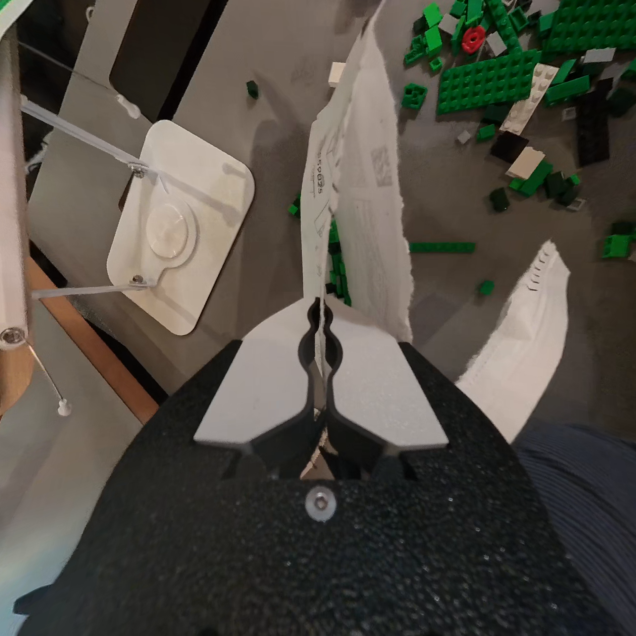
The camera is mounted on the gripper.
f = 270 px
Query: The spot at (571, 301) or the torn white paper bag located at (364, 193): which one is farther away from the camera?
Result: spot at (571, 301)
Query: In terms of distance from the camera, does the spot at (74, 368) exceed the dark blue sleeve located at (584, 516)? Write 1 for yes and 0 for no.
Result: 1
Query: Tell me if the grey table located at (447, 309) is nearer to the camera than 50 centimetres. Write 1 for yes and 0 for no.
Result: 1
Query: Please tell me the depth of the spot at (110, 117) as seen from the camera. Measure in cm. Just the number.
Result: 34.4
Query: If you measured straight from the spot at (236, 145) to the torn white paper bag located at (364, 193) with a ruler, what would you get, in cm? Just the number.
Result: 26.6
